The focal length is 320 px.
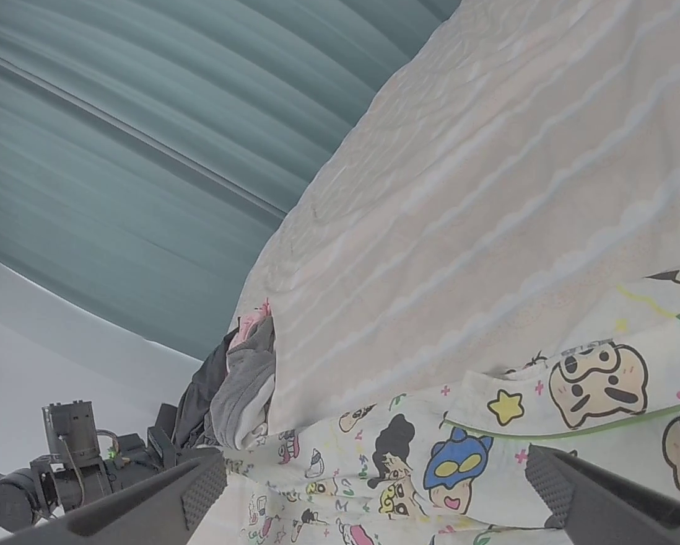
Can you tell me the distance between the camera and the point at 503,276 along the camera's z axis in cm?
23.8

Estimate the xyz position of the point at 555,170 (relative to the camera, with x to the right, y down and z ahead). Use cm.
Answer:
(18.3, -9.1, 23.5)

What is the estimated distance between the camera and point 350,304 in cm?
44.9

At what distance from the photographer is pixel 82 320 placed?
85.25 inches

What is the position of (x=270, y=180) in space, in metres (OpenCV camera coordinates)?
(-0.352, -0.464, 1.597)

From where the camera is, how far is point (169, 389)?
2.313 m

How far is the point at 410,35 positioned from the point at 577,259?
1.388 m

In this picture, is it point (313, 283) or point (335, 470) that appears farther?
point (313, 283)

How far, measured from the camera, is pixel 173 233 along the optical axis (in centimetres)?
178.0

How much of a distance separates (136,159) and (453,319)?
180.9 centimetres

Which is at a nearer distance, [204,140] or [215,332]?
[204,140]

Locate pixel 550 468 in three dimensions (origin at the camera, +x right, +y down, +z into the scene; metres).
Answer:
(0.055, 0.051, 0.064)

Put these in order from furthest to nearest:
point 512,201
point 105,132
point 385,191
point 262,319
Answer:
point 105,132 → point 262,319 → point 385,191 → point 512,201

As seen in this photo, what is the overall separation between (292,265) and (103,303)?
211.8 centimetres

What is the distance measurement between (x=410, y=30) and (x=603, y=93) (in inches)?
49.35

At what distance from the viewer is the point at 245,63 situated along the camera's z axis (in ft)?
4.090

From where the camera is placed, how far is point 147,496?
54 mm

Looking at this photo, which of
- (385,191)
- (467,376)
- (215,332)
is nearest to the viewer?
(467,376)

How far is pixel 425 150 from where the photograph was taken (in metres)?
0.486

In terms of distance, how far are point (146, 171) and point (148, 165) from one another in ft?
0.124

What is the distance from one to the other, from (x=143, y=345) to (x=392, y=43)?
2.647m

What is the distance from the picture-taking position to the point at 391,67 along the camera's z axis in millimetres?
1246

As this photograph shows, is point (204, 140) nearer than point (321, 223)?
No
